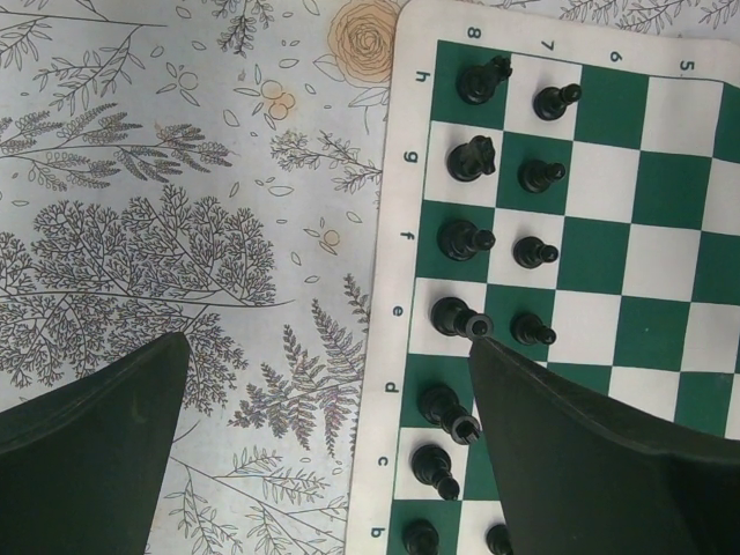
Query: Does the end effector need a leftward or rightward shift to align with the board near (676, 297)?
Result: right
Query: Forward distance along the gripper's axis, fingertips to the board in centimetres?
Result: 7.8
